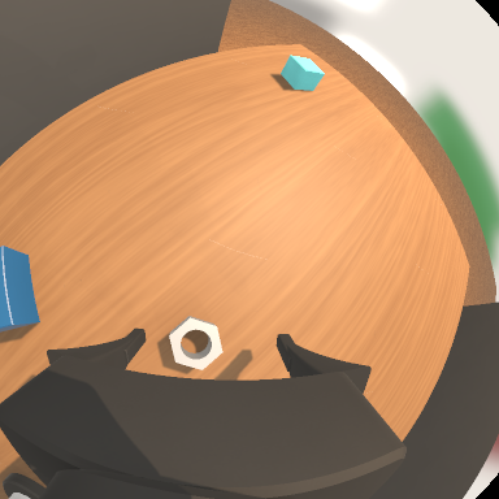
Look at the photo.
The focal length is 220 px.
Find how much the nut is above or below the end effector axis, per the wrist camera. (Unit: m)

down 0.013

What is the two-direction offset between the gripper axis and the block near <302, 73> (m)?

right 0.110, up 0.285

So is the spot at pixel <276, 53> left of the fingers, or right of them?

right

how far ahead along the gripper direction is the block near <302, 73>
(Unit: m) Just the number.

0.095

How far is the spot at pixel <216, 203> from my fingertips (m)? Just the number.

0.105

